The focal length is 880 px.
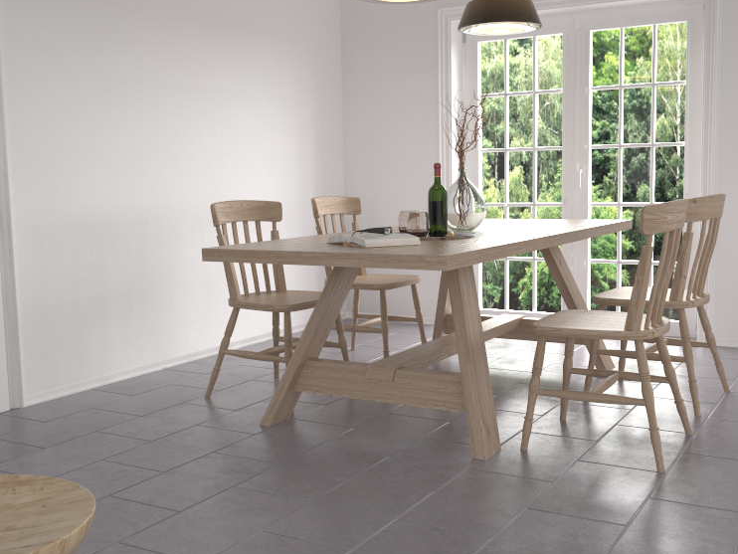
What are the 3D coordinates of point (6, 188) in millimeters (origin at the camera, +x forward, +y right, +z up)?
(3867, -1579, 385)

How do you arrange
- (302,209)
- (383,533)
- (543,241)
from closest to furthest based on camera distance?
(383,533) → (543,241) → (302,209)

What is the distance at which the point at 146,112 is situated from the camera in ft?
15.0

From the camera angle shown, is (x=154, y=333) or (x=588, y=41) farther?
(x=588, y=41)

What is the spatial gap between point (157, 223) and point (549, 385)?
2.19 meters

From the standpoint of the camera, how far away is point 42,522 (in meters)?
1.39

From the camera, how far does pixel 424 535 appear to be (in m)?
2.46

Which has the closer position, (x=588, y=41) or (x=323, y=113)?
(x=588, y=41)

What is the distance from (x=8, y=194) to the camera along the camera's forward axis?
3.87 metres

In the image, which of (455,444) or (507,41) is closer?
(455,444)

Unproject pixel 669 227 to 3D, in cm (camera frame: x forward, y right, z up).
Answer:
(296, 101, 17)

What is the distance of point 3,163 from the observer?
12.7 ft

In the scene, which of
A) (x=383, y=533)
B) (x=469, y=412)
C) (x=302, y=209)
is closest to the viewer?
(x=383, y=533)

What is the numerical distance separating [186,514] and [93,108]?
7.73 feet

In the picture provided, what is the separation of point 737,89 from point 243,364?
3.12 m

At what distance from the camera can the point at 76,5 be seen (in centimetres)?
416

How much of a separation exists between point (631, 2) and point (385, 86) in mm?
1669

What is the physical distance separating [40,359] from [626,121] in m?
3.61

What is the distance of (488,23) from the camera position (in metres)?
4.21

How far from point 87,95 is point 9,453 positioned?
1.78m

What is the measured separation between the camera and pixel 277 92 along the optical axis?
218 inches

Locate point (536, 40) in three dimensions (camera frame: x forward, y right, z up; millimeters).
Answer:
(5625, 1071, 1512)

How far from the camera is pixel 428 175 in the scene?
5.89 metres
